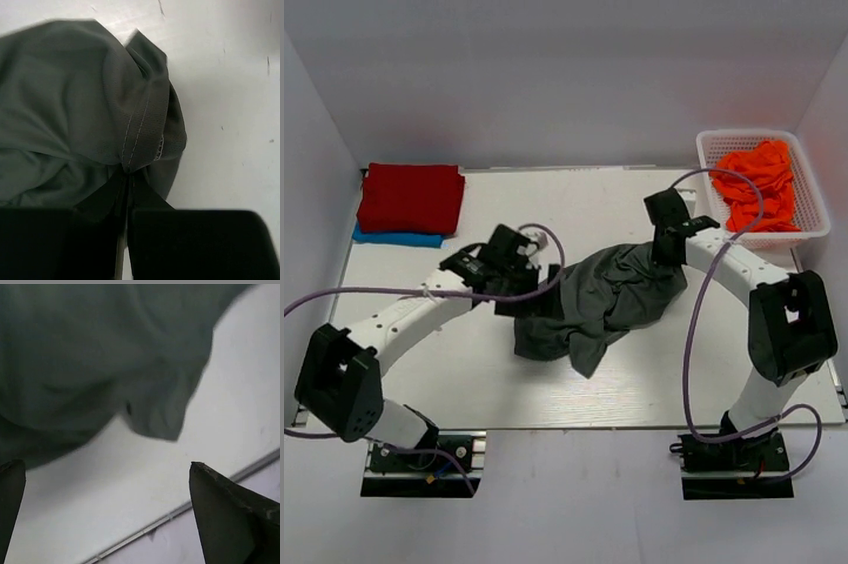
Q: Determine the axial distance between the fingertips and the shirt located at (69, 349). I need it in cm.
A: 9.6 cm more.
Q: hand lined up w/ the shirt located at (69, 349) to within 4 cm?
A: Yep.
